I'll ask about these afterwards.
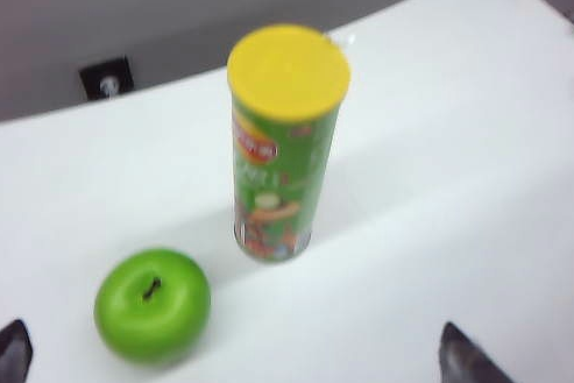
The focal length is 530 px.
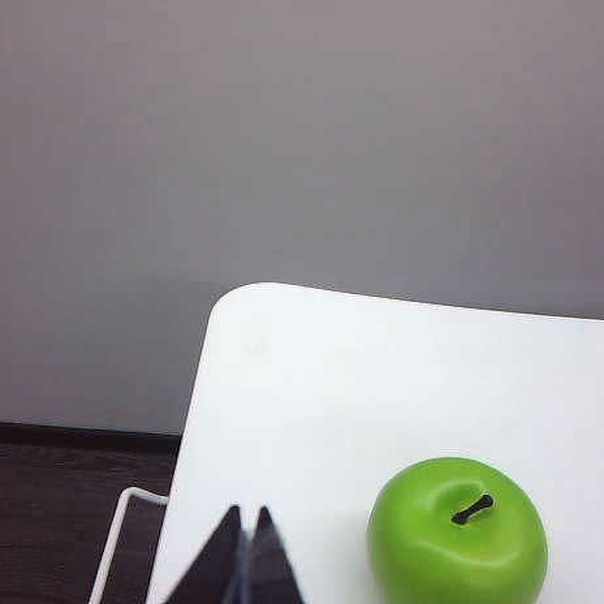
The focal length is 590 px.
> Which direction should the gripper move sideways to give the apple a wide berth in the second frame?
left
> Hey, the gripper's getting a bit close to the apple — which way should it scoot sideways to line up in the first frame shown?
left
